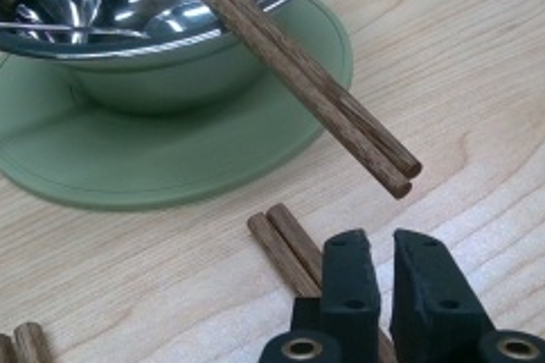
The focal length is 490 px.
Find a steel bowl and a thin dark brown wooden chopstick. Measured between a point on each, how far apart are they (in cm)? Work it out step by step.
Steel bowl: at (170, 71), depth ≈ 16.0 cm
Thin dark brown wooden chopstick: at (356, 127), depth ≈ 11.6 cm
Offset in the image plane ≈ 6.6 cm
Depth offset = 16.0 − 11.6 = 4.4 cm
Distance = √(offset in the image plane² + depth offset²) = √(6.6² + 4.4²) = 7.9 cm
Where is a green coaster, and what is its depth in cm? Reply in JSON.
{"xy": [91, 156], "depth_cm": 18.3}
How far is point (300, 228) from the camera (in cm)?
15.8
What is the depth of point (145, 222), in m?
0.17
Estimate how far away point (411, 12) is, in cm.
23.8
